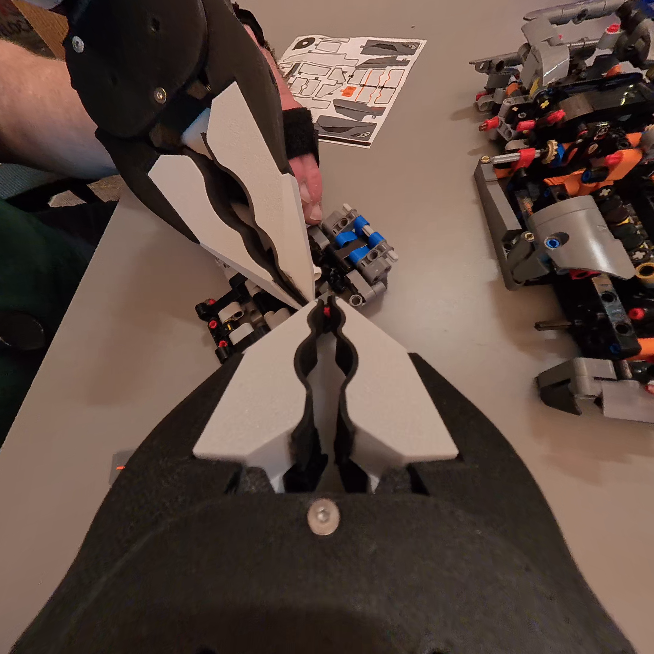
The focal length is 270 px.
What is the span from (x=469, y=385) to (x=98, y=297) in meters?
0.27

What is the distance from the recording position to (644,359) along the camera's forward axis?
0.417 feet

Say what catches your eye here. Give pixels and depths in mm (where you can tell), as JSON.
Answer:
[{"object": "grey table", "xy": [443, 318], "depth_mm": 168}, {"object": "small red pin", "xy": [327, 310]}]

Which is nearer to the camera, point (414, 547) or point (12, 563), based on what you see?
point (414, 547)

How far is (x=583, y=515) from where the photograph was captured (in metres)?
0.12

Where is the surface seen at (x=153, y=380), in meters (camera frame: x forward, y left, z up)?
(0.181, 0.115, -0.035)

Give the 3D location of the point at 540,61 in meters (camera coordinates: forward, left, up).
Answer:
(0.162, -0.126, 0.156)

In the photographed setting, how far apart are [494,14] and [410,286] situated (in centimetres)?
32.5

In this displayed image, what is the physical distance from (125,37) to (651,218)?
257 mm

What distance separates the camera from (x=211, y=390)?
0.08m

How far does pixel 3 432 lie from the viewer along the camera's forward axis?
0.19 meters

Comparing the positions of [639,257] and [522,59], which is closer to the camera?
[639,257]

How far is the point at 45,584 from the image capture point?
144 mm

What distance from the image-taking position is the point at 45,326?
213 millimetres

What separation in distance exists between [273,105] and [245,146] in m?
0.02

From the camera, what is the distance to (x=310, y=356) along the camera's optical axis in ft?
0.34

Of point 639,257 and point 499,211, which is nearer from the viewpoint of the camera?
point 639,257

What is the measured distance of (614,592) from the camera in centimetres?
11.2
